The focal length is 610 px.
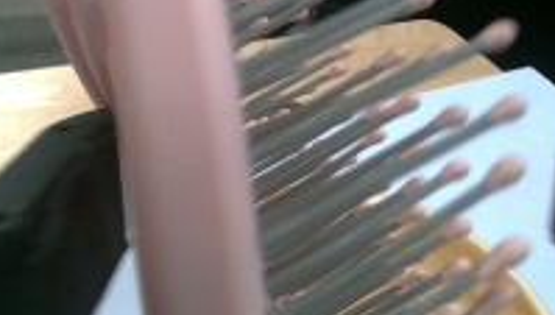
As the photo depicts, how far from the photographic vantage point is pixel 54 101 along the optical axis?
33.5 cm

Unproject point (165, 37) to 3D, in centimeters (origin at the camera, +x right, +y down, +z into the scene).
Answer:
(-1.0, -1.1, 5.5)

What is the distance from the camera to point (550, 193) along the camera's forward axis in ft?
1.26

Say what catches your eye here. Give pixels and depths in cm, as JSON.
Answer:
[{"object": "pink hairbrush", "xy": [165, 168], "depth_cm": 5.2}]

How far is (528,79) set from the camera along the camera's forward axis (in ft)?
1.61

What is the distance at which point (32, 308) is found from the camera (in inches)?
2.57

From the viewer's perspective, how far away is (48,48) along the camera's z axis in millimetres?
1414

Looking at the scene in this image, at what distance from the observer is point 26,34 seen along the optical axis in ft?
4.68

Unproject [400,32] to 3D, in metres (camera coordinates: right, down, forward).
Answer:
(0.107, -0.110, 0.525)

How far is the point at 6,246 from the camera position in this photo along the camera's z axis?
0.06 metres

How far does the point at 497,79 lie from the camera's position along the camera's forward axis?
1.565ft
